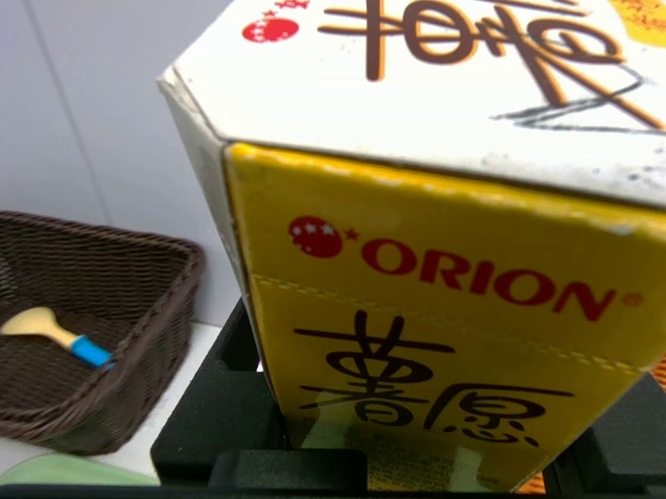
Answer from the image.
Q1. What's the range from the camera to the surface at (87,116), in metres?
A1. roughly 0.383 metres

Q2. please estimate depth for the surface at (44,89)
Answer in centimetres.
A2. roughly 38.0 centimetres

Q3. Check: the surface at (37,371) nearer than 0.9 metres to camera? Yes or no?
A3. yes

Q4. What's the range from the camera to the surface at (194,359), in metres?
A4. roughly 0.458 metres

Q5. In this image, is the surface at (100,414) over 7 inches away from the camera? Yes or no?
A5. yes

